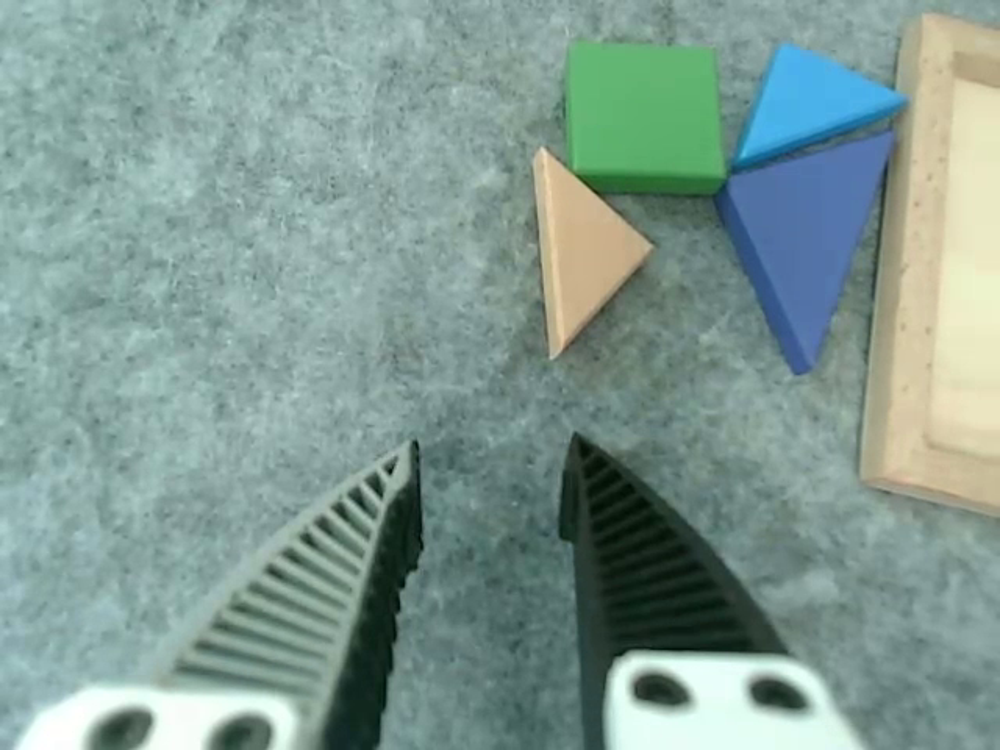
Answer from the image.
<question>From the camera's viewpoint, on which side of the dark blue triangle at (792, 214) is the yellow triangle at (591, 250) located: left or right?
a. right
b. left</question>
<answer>b</answer>
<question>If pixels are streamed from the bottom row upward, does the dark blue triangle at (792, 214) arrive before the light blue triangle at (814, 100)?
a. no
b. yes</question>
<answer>b</answer>
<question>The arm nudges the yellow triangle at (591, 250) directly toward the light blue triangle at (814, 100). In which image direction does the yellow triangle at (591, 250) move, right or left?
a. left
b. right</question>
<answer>b</answer>
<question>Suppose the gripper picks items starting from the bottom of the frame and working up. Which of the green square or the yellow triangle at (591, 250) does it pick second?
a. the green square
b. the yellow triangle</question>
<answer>a</answer>
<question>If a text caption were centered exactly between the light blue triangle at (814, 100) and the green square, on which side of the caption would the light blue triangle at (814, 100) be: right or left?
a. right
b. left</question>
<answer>a</answer>
